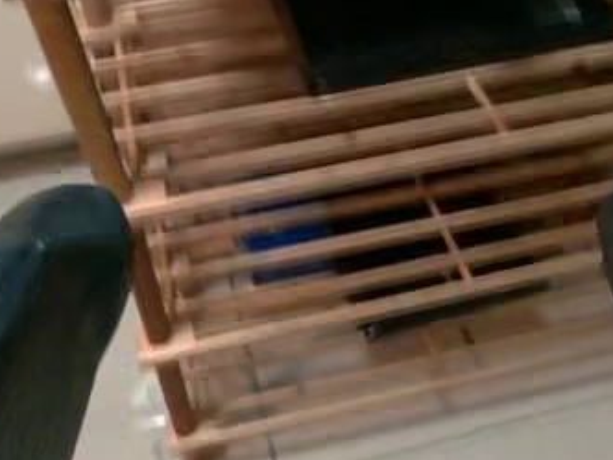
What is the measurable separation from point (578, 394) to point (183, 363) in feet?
1.50

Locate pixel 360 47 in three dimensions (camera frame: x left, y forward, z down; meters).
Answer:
(-0.041, 0.551, -0.136)

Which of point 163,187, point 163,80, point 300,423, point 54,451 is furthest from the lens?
point 300,423

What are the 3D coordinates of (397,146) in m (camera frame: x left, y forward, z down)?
(-0.066, 0.543, -0.060)

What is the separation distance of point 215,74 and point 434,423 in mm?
490

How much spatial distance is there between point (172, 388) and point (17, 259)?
2.235 feet

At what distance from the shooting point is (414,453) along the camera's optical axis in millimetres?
862

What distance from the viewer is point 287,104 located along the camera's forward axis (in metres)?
0.56

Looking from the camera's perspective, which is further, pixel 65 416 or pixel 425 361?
pixel 425 361

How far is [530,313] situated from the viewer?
94.2cm

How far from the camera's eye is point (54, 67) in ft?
1.32

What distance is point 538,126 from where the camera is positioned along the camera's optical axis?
1.817 feet

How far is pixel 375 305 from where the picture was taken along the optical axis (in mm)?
691

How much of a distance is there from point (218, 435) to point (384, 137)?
1.365 ft

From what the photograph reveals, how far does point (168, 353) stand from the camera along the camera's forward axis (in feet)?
2.15

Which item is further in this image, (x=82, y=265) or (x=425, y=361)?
(x=425, y=361)

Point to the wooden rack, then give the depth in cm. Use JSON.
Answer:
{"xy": [316, 163], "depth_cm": 53.8}

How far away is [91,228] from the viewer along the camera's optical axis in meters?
0.09
